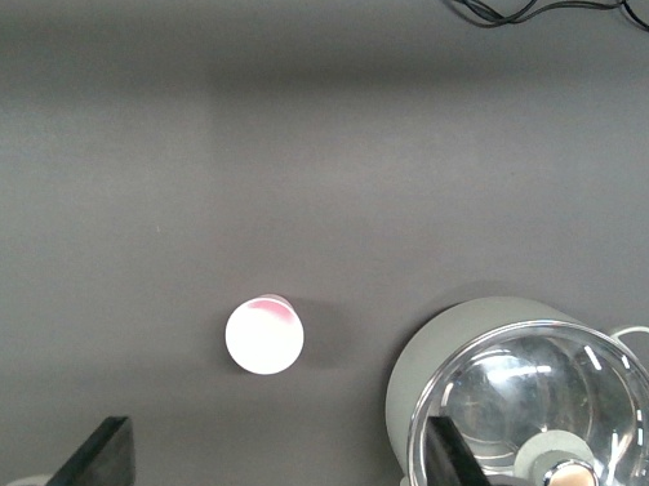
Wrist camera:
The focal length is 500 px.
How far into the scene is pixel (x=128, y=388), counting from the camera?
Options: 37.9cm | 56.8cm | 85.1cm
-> 56.8cm
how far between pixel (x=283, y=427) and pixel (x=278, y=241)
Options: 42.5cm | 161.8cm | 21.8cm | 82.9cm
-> 21.8cm
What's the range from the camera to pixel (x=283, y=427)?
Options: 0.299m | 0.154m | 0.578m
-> 0.578m
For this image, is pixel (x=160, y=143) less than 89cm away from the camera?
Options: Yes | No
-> Yes
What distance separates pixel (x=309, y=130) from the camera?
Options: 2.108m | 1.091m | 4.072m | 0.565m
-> 0.565m
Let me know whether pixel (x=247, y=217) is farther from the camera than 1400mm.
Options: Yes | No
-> No
